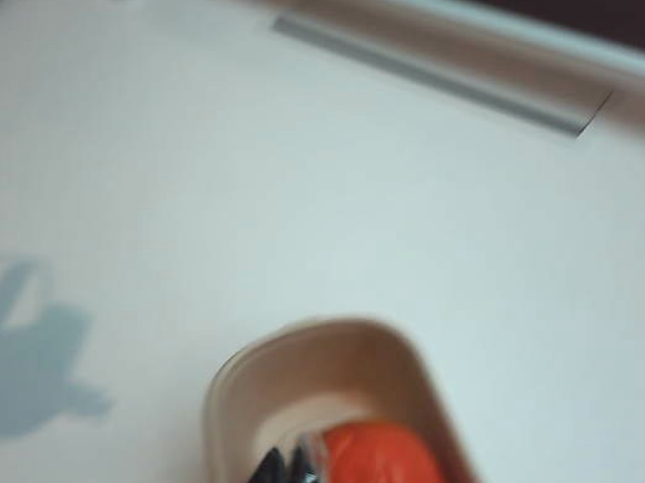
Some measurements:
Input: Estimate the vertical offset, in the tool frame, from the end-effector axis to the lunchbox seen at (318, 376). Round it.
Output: Down 6in
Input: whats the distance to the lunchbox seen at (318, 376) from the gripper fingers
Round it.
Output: About 9in
